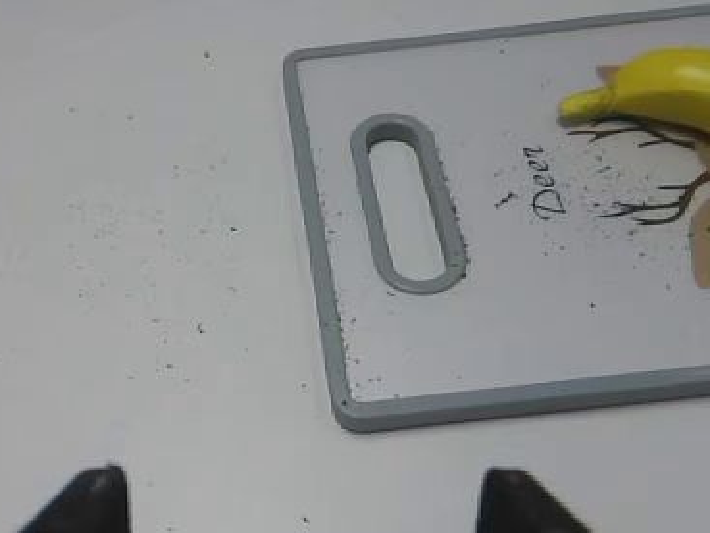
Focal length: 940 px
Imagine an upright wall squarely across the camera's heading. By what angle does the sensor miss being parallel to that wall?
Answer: Approx. 52°
